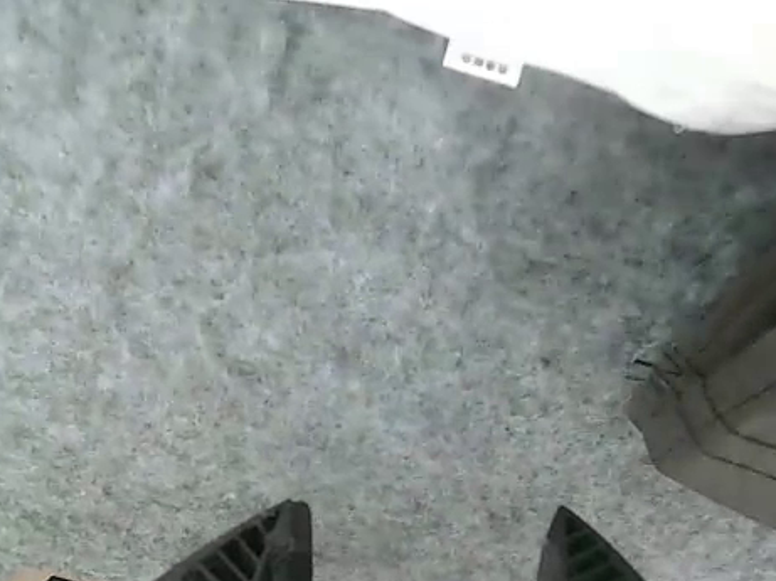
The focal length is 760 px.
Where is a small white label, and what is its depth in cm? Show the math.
Location: (473, 63)
Endpoints: (447, 52), (518, 76)
Size in the image = √((518 − 447)² + (76 − 52)²) = 75 px
Physical size ≈ 1.5 cm
Depth = focal length × physical size / size in the image = 760 × 1.5 / 75 = 15.2 cm
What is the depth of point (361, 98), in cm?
15.1
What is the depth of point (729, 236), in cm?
16.1
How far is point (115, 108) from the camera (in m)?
0.155
